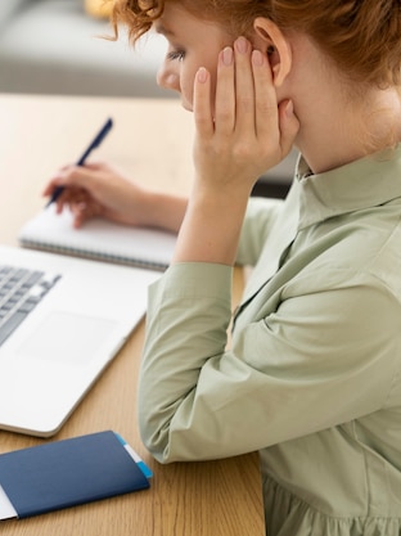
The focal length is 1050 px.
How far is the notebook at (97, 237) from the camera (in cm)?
139.8
